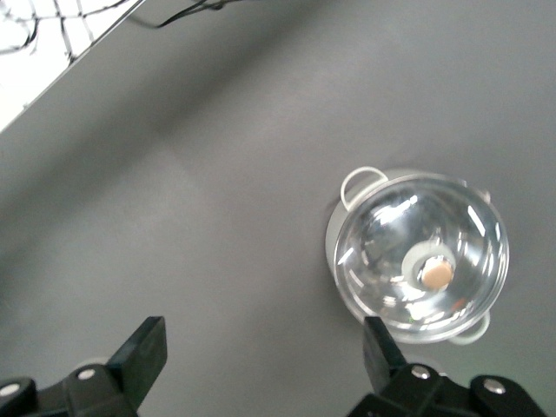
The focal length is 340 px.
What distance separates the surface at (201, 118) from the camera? 58.3 centimeters
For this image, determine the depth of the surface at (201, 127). 58.4 centimeters
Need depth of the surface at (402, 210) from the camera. 56.2 centimeters
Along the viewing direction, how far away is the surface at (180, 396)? 65.5 centimeters
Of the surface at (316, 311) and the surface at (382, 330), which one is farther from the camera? the surface at (316, 311)
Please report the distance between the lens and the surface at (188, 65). 57.2 centimeters
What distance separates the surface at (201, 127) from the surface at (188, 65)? 10.6 centimeters
